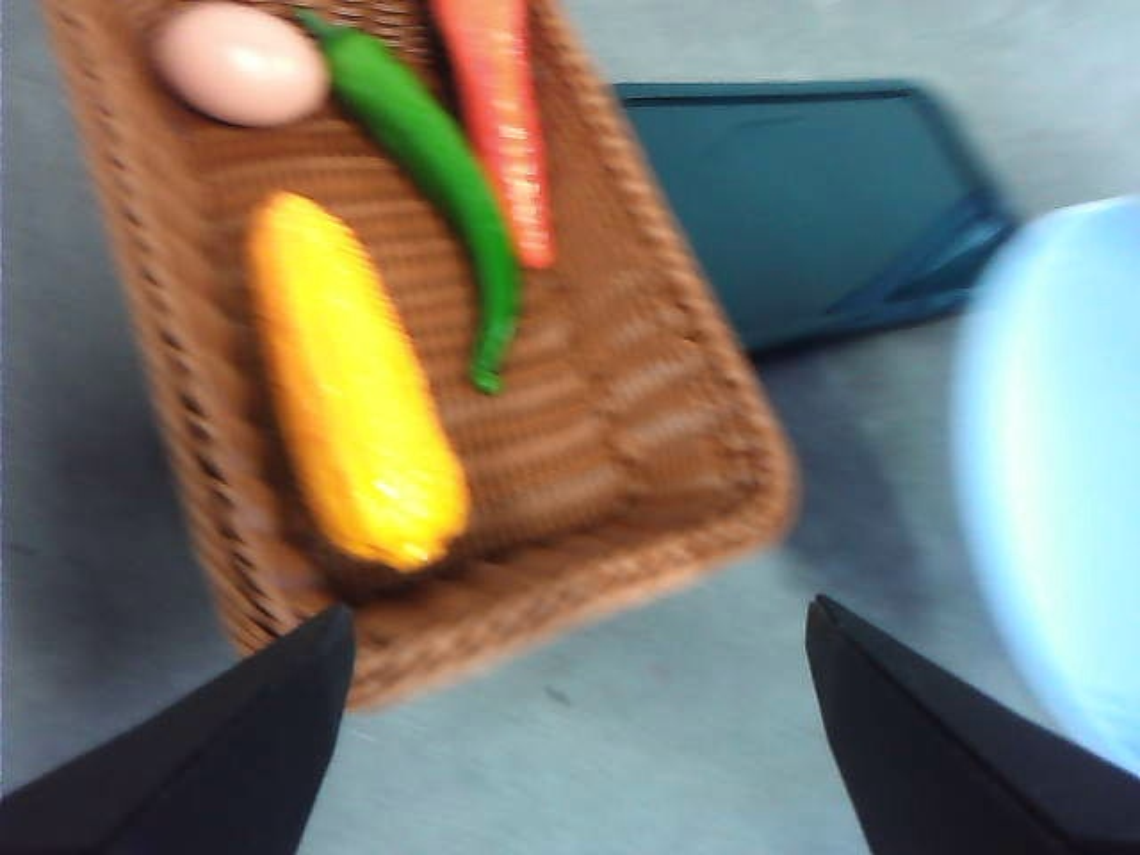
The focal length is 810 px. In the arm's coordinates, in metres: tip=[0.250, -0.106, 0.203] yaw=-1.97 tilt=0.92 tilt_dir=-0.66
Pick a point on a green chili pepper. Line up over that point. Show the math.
Green chili pepper: pixel (378, 88)
Where the gripper would land: (415, 773)
Error right in the image ≈ -0.048 m
Error up in the image ≈ 0.251 m
Image right, in the arm's axes = (cos(yaw), sin(yaw)) = (cos(-1.97), sin(-1.97)) = (-0.389, -0.921)
Image up, in the arm's axes = (-sin(yaw), cos(yaw)) = (0.921, -0.389)
Move = error right × image right + error up × image up = -0.048 × (-0.389, -0.921) + 0.251 × (0.921, -0.389) = (0.250, -0.053) m
Target = tip + move = (0.250, -0.106) + (0.250, -0.053) = (0.500, -0.159) m
Length of the move = √(0.250² + (-0.053)²) = 0.256 m
Lined up before moving (within 0.02 m)? 0.256 ≥ 0.02, so no
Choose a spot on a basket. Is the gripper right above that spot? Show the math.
Basket: pixel (627, 464)
Where the gripper would land: (415, 773)
Error right in the image ≈ 0.073 m
Error up in the image ≈ 0.119 m
Image right, in the arm's axes = (cos(yaw), sin(yaw)) = (cos(-1.97), sin(-1.97)) = (-0.389, -0.921)
Image up, in the arm's axes = (-sin(yaw), cos(yaw)) = (0.921, -0.389)
Move = error right × image right + error up × image up = 0.073 × (-0.389, -0.921) + 0.119 × (0.921, -0.389) = (0.081, -0.114) m
Target = tip + move = (0.250, -0.106) + (0.081, -0.114) = (0.331, -0.220) m
Length of the move = √(0.081² + (-0.114)²) = 0.140 m
Lined up (within 0.02 m)? 0.140 ≥ 0.02, so no
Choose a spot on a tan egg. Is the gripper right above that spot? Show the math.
Tan egg: pixel (239, 63)
Where the gripper would land: (415, 773)
Error right in the image ≈ -0.099 m
Error up in the image ≈ 0.239 m
Image right, in the arm's axes = (cos(yaw), sin(yaw)) = (cos(-1.97), sin(-1.97)) = (-0.389, -0.921)
Image up, in the arm's axes = (-sin(yaw), cos(yaw)) = (0.921, -0.389)
Move = error right × image right + error up × image up = -0.099 × (-0.389, -0.921) + 0.239 × (0.921, -0.389) = (0.259, -0.002) m
Target = tip + move = (0.250, -0.106) + (0.259, -0.002) = (0.509, -0.108) m
Length of the move = √(0.259² + (-0.002)²) = 0.259 m
Lined up (within 0.02 m)? 0.259 ≥ 0.02, so no
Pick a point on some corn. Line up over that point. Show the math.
Corn: pixel (378, 471)
Where the gripper would land: (415, 773)
Error right in the image ≈ -0.029 m
Error up in the image ≈ 0.080 m
Image right, in the arm's axes = (cos(yaw), sin(yaw)) = (cos(-1.97), sin(-1.97)) = (-0.389, -0.921)
Image up, in the arm's axes = (-sin(yaw), cos(yaw)) = (0.921, -0.389)
Move = error right × image right + error up × image up = -0.029 × (-0.389, -0.921) + 0.080 × (0.921, -0.389) = (0.085, -0.004) m
Target = tip + move = (0.250, -0.106) + (0.085, -0.004) = (0.335, -0.110) m
Length of the move = √(0.085² + (-0.004)²) = 0.085 m
Lined up before moving (within 0.02 m)? 0.085 ≥ 0.02, so no
